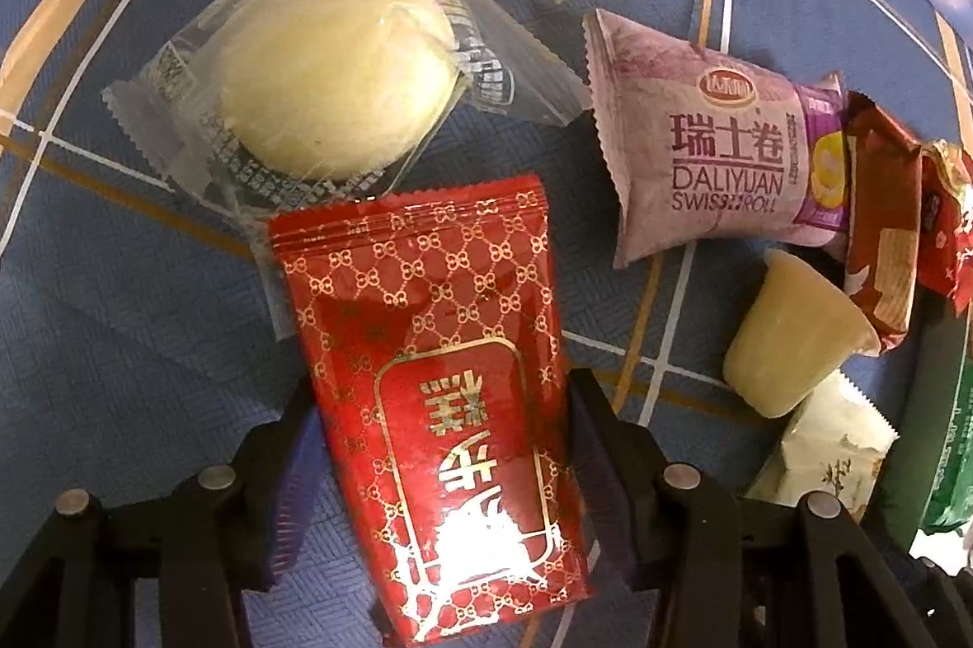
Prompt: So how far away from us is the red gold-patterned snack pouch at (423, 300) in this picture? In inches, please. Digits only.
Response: 4.1

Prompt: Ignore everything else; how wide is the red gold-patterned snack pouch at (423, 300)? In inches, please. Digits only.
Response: 2.1

